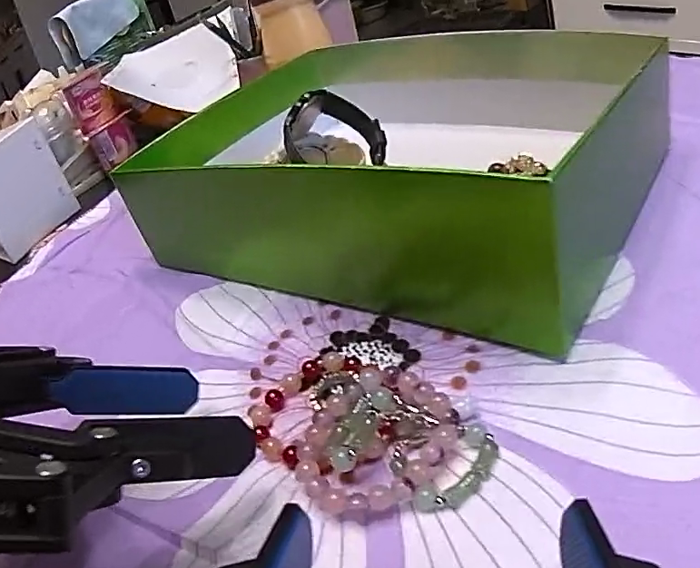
- Which one is closer to the lens, the spot at x=330, y=144 or the spot at x=265, y=122, in this image?
1) the spot at x=265, y=122
2) the spot at x=330, y=144
- 2) the spot at x=330, y=144
- Depth check: is the spot at x=626, y=102 in front of the spot at x=211, y=463 from the camera's point of view?
1) No
2) Yes
- 1) No
- what depth is the spot at x=534, y=406 at
1) 18 cm
2) 10 cm
- 1) 18 cm
- Find the distance between the spot at x=626, y=102 and the spot at x=534, y=406.
1) 20 cm
2) 13 cm
- 2) 13 cm
